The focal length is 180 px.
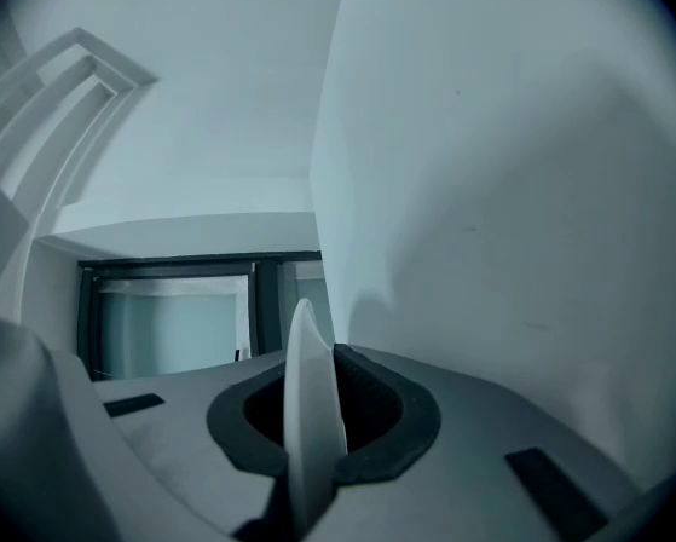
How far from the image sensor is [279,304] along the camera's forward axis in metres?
0.626

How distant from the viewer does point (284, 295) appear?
2.119 ft

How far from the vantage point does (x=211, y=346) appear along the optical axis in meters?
0.539

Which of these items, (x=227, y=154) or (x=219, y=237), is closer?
(x=227, y=154)

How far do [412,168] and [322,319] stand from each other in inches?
25.43

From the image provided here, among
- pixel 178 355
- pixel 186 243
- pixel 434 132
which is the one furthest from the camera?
pixel 178 355

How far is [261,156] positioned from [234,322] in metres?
0.542

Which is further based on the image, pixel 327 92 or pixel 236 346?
pixel 236 346

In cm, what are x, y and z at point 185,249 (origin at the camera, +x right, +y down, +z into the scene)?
(-47.1, -5.9, 46.0)

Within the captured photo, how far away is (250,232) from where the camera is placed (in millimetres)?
431

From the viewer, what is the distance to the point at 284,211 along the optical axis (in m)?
0.367

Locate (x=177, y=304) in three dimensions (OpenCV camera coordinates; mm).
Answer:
(-588, 133, 534)

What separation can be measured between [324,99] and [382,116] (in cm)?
19.3

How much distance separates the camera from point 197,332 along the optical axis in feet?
1.760

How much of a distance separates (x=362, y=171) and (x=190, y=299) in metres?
0.727

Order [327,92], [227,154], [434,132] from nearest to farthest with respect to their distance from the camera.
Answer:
[434,132]
[327,92]
[227,154]

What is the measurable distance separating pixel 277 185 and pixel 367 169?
323 millimetres

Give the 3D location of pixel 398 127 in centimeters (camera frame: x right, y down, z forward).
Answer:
(3.3, -7.6, 7.9)

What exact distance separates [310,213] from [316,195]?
96mm

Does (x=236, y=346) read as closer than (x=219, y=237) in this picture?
No

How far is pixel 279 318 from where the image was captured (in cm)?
60.8

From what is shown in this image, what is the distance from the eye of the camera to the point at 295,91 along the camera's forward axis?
0.702 feet

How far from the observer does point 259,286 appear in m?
0.581
